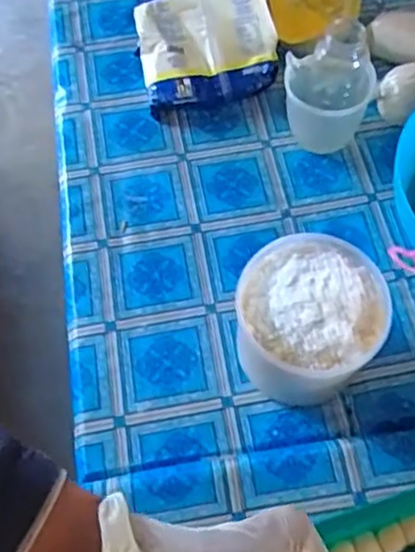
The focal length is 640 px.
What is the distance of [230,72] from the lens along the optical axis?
726mm

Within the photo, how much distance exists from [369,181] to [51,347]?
825 millimetres

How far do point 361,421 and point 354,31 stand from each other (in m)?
0.373

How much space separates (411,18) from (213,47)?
9.16 inches

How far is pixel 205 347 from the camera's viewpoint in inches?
24.44

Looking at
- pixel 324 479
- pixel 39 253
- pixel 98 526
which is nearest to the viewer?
pixel 98 526

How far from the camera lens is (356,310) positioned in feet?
1.708

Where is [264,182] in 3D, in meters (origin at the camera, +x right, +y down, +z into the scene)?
(0.064, -0.105, 0.711)

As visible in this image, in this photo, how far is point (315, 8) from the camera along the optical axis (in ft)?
2.382

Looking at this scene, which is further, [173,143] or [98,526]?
[173,143]

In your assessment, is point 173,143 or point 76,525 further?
point 173,143

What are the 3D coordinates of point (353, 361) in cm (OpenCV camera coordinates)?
(11.6, 6.8, 50.8)

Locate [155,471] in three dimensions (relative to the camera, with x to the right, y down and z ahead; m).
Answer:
(-0.045, 0.167, 0.555)

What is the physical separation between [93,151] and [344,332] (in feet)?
1.219

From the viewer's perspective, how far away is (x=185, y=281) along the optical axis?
65.1 centimetres

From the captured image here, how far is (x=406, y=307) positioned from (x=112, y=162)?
35.5 cm

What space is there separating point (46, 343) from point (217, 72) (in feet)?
2.504

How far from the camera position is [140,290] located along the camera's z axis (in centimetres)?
64.8

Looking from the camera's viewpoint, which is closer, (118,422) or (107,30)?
(118,422)

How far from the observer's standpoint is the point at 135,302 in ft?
2.116

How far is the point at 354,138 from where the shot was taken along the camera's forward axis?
72.3cm

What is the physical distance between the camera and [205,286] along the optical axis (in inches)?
25.51

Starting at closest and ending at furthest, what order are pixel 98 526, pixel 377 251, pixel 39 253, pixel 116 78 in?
pixel 98 526 < pixel 377 251 < pixel 116 78 < pixel 39 253
